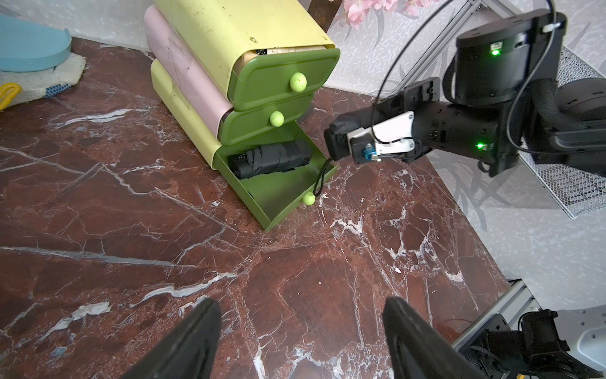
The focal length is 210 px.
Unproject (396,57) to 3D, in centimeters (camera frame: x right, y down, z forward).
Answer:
(34.3, -44.3, 76.9)

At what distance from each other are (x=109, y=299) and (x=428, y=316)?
52.9 centimetres

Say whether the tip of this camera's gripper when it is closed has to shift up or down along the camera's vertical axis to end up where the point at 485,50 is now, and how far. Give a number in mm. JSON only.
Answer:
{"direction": "up", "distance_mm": 165}

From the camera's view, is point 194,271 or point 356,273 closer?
point 194,271

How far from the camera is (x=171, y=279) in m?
0.283

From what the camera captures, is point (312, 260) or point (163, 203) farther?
point (312, 260)

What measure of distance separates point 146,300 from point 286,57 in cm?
32.5

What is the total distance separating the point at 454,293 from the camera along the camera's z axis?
49.3 cm

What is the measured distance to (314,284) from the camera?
0.363m

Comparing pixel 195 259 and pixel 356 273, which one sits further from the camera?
pixel 356 273

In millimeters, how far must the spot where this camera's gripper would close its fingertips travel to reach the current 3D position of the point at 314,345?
280

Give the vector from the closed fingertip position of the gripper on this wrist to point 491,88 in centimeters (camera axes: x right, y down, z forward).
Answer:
(17.9, -13.9, 10.4)

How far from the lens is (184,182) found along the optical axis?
0.354 m

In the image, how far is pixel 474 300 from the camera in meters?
0.509

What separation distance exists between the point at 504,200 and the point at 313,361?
731 millimetres

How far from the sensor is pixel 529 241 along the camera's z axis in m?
0.615

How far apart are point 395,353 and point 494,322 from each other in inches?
23.67

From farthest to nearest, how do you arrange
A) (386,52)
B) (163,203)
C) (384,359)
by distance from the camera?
1. (386,52)
2. (384,359)
3. (163,203)

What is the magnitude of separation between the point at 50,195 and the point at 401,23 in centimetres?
89.9

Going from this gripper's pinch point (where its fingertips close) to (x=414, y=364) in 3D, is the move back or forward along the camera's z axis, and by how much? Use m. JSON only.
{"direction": "back", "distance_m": 0.022}

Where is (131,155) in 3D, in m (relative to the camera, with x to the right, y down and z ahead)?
(-0.273, -0.049, 0.338)

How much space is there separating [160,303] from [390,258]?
1.381 feet

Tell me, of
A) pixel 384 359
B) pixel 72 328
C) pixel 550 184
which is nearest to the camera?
pixel 72 328

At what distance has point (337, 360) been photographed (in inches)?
12.60

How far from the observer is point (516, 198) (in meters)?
0.631

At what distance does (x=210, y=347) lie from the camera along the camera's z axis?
86 millimetres

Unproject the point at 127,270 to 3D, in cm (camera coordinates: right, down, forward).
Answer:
(-22.1, 9.7, 26.9)
